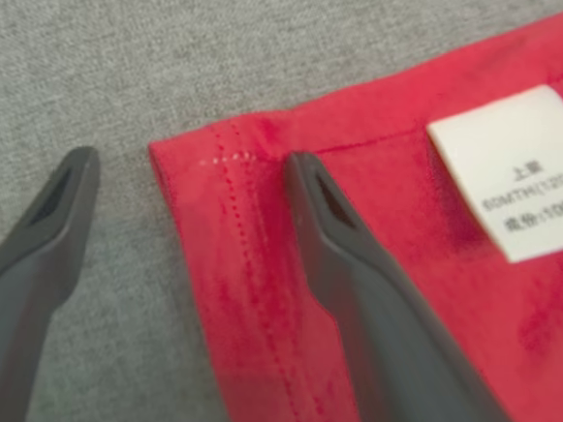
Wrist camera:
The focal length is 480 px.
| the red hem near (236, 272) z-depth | 10 centimeters |
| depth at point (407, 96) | 11 centimeters |
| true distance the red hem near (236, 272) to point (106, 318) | 3 centimeters |
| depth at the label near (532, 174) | 11 centimeters |
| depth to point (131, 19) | 10 centimeters |
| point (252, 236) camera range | 10 centimeters |
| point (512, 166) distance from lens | 11 centimeters |
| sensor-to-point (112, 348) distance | 10 centimeters |
